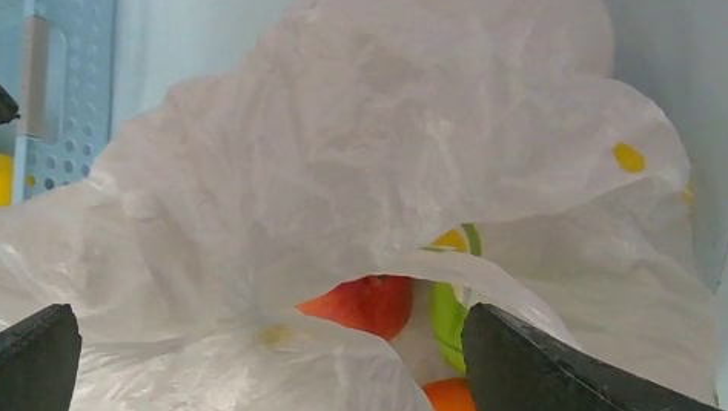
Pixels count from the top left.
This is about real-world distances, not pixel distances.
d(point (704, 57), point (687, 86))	14 mm.
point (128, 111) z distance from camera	473 mm.
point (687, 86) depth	311 mm.
